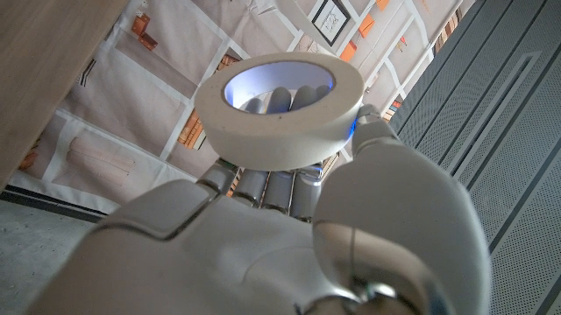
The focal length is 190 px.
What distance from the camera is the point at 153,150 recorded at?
0.548 meters

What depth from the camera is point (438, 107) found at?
1.479 metres

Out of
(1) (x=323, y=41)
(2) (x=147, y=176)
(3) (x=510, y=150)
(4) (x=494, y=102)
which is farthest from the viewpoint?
(4) (x=494, y=102)

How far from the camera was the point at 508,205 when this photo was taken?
957mm

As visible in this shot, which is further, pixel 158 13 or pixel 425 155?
pixel 425 155

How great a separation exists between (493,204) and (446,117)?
2.123 ft

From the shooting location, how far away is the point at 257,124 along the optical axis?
97 mm

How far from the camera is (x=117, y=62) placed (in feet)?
1.529

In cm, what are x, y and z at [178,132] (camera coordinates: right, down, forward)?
(-30.3, -8.4, 55.8)

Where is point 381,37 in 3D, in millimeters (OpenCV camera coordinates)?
(347, -419, 693)

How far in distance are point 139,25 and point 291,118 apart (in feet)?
1.884

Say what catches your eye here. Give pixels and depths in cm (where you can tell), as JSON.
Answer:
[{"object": "bookshelf backdrop", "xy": [166, 104], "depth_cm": 52.7}, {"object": "masking tape", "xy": [280, 111]}]

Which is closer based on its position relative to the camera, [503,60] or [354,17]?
[354,17]

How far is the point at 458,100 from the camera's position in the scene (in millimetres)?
1391

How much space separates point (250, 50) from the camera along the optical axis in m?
0.559

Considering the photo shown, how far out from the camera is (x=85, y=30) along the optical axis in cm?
37.5

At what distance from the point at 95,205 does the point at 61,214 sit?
8.7cm

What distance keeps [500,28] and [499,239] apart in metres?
1.461
